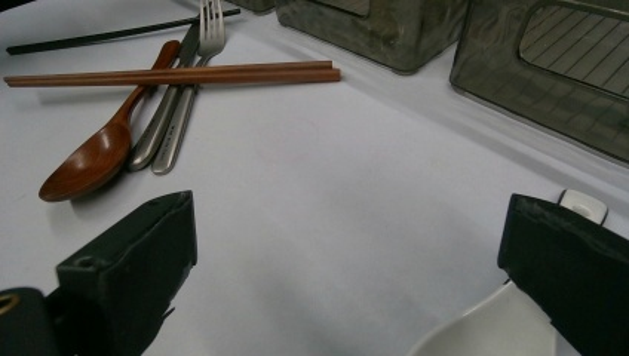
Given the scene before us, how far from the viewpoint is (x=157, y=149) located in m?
0.200

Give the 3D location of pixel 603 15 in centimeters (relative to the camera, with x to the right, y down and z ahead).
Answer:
(11.6, -6.5, 12.9)

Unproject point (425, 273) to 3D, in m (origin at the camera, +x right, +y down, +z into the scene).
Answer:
(0.046, 0.040, 0.133)

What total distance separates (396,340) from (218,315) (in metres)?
0.071

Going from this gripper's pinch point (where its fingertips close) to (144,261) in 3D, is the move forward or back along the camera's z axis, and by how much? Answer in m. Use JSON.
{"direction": "back", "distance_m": 0.048}

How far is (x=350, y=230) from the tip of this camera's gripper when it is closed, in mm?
43

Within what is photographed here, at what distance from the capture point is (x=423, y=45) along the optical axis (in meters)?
0.210

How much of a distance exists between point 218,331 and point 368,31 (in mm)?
200

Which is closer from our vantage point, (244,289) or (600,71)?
(244,289)

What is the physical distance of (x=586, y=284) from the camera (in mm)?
63

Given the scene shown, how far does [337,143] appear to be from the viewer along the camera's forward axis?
0.615 ft

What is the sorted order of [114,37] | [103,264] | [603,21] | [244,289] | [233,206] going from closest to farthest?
[103,264] < [244,289] < [233,206] < [603,21] < [114,37]

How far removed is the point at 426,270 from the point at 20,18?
0.546 metres

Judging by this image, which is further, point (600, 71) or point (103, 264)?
point (600, 71)

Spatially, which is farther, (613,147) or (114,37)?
(114,37)

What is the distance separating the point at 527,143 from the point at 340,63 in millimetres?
134

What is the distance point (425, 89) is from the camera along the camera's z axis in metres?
0.208

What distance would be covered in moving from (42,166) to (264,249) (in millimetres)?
170

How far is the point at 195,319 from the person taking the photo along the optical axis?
13.3cm

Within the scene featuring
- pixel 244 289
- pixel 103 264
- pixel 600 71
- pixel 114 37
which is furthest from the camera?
pixel 114 37

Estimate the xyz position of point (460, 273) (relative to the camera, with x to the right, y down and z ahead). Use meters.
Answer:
(0.060, 0.039, 0.131)

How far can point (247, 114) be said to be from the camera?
0.215 m

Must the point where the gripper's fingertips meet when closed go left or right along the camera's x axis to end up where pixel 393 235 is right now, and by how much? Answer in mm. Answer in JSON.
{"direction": "right", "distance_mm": 27}

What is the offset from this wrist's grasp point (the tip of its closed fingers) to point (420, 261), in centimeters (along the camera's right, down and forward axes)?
(3.6, 2.9, 2.4)

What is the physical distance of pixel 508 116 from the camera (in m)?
0.184

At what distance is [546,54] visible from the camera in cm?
21.1

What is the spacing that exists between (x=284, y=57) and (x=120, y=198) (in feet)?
0.512
